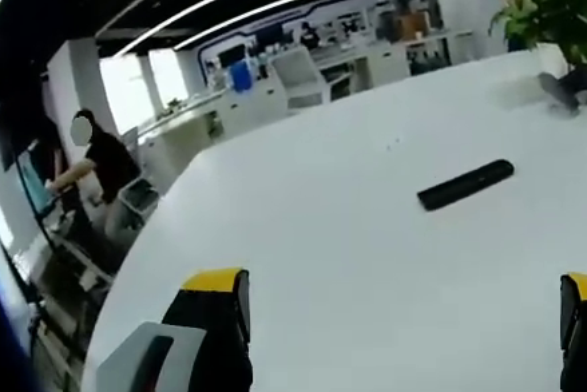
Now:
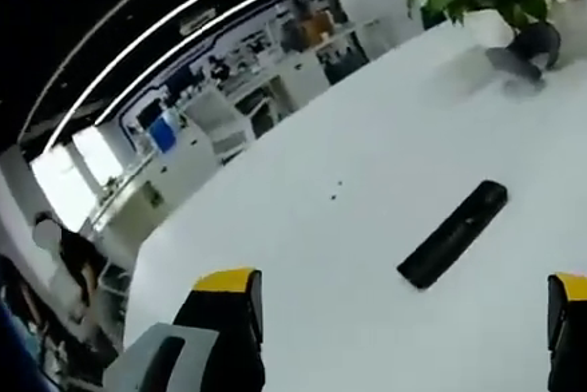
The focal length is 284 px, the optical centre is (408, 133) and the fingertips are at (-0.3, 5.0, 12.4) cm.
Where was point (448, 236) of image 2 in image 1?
[462, 182]
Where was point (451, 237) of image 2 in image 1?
[463, 184]
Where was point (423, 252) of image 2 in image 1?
[441, 187]
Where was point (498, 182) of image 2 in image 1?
[510, 162]
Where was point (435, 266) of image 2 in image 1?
[445, 198]
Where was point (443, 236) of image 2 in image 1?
[458, 181]
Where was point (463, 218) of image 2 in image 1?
[477, 176]
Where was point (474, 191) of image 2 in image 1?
[490, 163]
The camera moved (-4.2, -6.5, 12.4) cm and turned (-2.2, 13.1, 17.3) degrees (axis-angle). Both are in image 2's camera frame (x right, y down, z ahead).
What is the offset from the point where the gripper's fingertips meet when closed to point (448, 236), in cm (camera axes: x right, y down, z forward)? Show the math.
In image 1: (462, 182)
Lens distortion: small
Without the rotation = (462, 182) rotated by (2.2, -13.1, -17.3) degrees = (407, 162)
Disparity in y = 162 − 236 = -74 px
Pixels from centre = 162 − 133 = 29 px
Depth = (focal length × move down − pixels from centre × move ahead) / disparity = (284 × (-6.5) − 29 × 12.4) / (-74) = (-1846 − 359.6) / (-74) = -2205.6 / (-74) = 29.8 cm
Right of the camera ≈ 4.4 cm
Down from the camera ≈ 11.4 cm
Offset = (right, down, depth) − fingertips = (4.4, 11.4, 29.8) − (-0.3, 5.0, 12.4) = (4.7, 6.4, 17.4) cm
Between the fingers? no
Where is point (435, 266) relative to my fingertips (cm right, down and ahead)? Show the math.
In image 1: (445, 198)
Lens distortion: too large to triangulate
Depth by eye ≈ 26.9 cm
Right of the camera ≈ 2.7 cm
Down from the camera ≈ 13.7 cm
Offset = (right, down, depth) − fingertips = (2.7, 13.7, 26.9) − (-0.3, 5.0, 12.4) = (3.0, 8.7, 14.5) cm
Between the fingers? no
